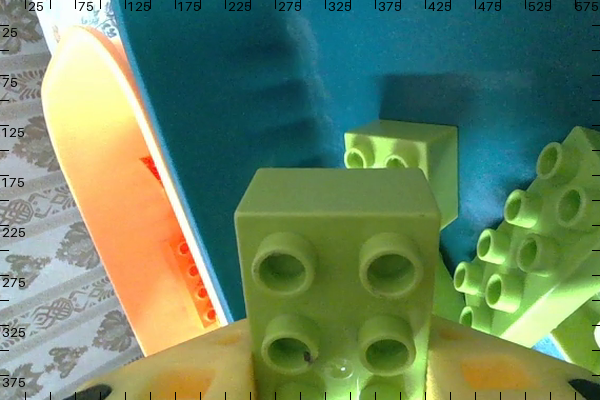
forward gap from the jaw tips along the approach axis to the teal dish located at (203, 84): 0.070 metres
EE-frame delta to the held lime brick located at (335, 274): left 0.001 metres, then up 0.029 metres, then back 0.015 metres
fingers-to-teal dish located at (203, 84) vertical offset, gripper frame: up 0.042 metres
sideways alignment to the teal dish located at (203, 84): left 0.044 metres
